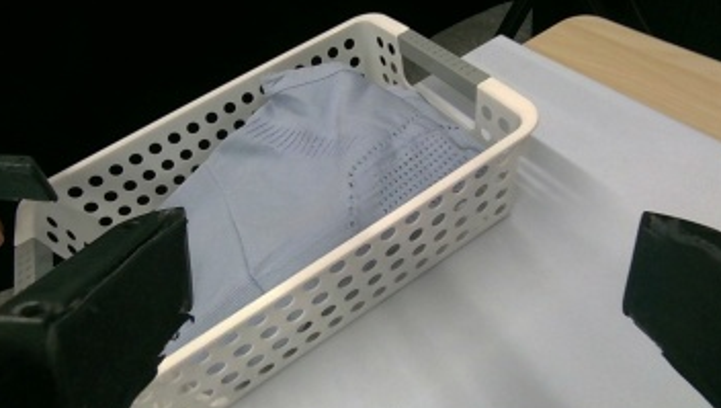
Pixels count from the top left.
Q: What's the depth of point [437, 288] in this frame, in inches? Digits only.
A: 10.0
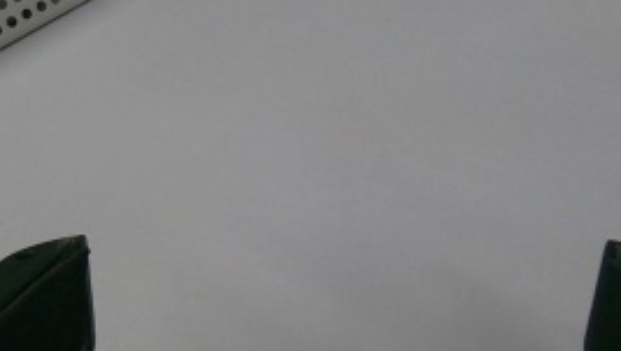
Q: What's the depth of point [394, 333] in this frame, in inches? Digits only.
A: 6.9
